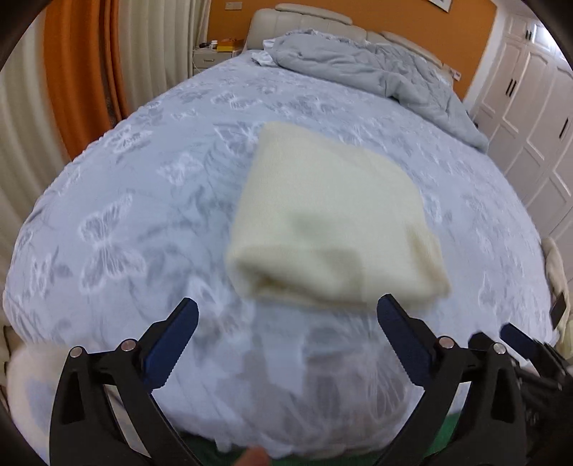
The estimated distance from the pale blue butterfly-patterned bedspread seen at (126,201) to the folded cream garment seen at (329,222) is 10.5 inches.
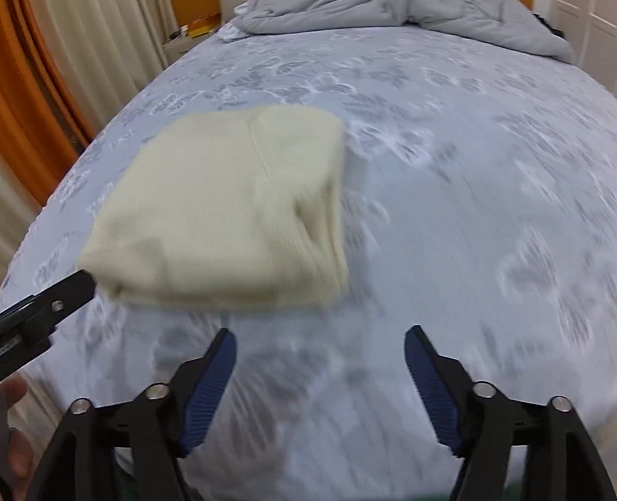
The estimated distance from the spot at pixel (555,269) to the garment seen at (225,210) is 12.3 inches.
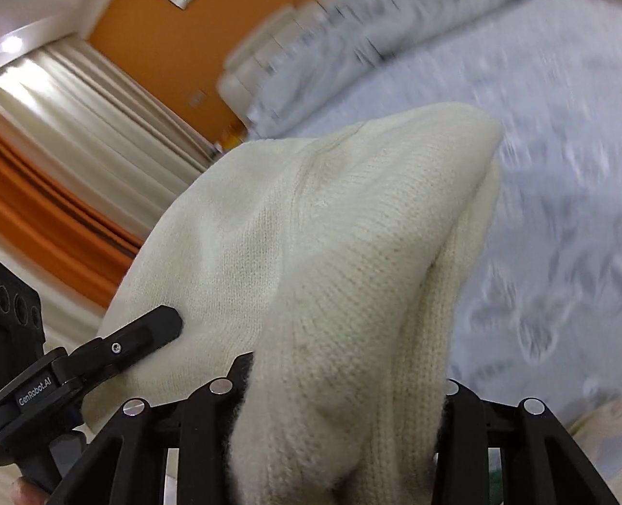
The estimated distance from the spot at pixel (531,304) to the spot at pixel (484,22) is 42.1 inches.
